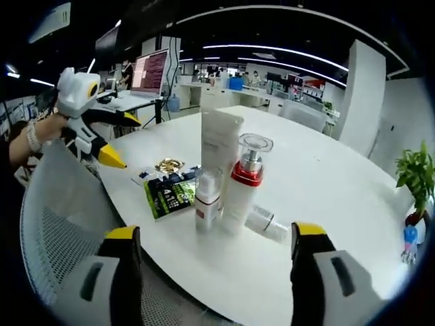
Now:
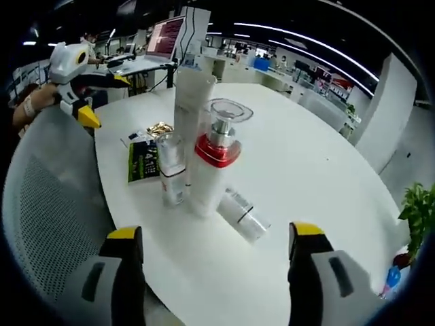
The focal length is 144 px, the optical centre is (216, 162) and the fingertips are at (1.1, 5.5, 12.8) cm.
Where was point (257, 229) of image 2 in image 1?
[282, 231]
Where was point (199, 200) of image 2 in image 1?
[235, 219]
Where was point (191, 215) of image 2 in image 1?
[225, 234]
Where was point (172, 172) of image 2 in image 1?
[211, 199]
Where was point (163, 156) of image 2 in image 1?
[203, 187]
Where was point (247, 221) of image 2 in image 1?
[272, 227]
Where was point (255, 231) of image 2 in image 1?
[281, 233]
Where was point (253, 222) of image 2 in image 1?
[277, 227]
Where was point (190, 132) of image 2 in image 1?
[222, 163]
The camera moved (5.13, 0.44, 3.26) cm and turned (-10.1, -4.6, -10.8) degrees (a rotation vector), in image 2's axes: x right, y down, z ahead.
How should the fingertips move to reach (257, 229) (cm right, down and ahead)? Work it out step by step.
Same point in image 1: (282, 231)
Lens distortion: too large to triangulate
Depth ≈ 19.1 cm
Right of the camera ≈ 6.2 cm
Down from the camera ≈ 9.9 cm
Offset = (right, down, depth) - fingertips = (6.2, 9.9, 19.1) - (1.1, 5.5, 12.8) = (5.1, 4.4, 6.3) cm
Between the fingers? no
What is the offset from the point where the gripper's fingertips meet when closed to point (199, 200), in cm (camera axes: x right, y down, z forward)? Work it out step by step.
Same point in image 1: (235, 219)
Lens distortion: small
With the camera's turn undone = (235, 219) rotated by (10.1, 4.6, 10.8) degrees = (237, 195)
Parallax in x = 237 - 199 = 38 px
Pixels from centre = 237 - 216 = 21 px
Depth = (focal length × move right - pixels from centre × move ahead) / parallax = (144 × 5.13 - 21 × 3.26) / 38 = (738.72 - 68.46) / 38 = 670.26 / 38 = 17.6 cm
Right of the camera ≈ -2.1 cm
Down from the camera ≈ 4.8 cm
Offset = (right, down, depth) - fingertips = (-2.1, 4.8, 17.6) - (1.1, 5.5, 12.8) = (-3.2, -0.7, 4.8) cm
Between the fingers? no
